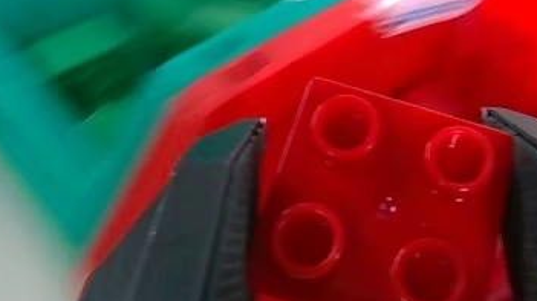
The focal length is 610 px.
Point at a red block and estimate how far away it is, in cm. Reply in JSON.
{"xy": [380, 220], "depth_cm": 8.2}
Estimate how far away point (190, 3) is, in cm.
25.2
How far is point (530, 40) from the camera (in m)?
0.210
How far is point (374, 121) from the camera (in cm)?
8.6
